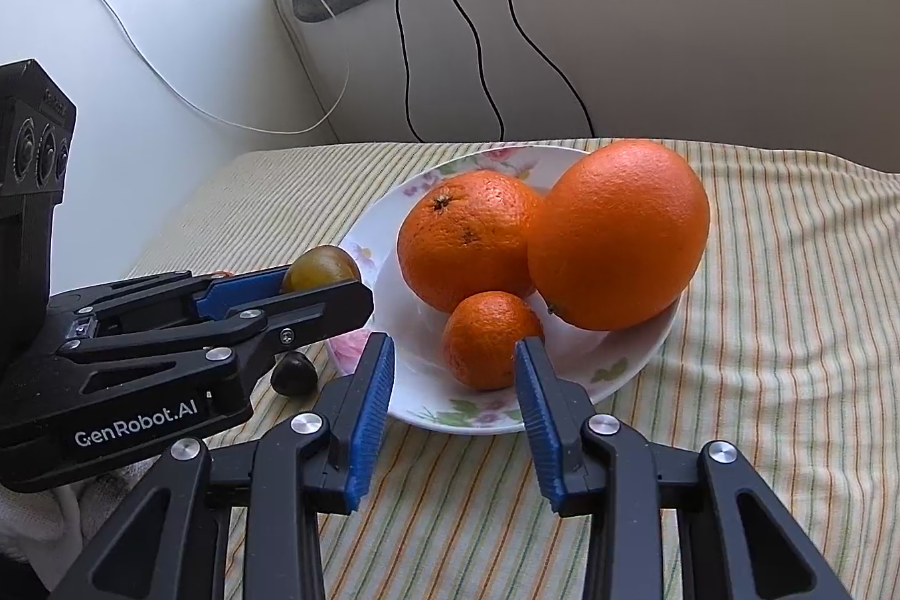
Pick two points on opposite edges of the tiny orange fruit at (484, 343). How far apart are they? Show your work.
Real span ~ 3.9 cm
Endpoints: (459, 381), (517, 296)
Span in pixels = sqrt((517 - 459)**2 + (381 - 296)**2) = 103 px
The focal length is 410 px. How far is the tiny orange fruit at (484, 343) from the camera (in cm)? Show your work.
Depth = focal length * real span / span in pixels = 410 * 3.9 / 103 = 15.5 cm
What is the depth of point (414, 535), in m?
0.132
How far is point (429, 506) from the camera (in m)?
0.140
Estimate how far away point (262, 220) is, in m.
0.348
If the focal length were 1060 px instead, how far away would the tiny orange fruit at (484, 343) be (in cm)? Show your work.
Depth = focal length * real span / span in pixels = 1060 * 3.9 / 103 = 40.1 cm
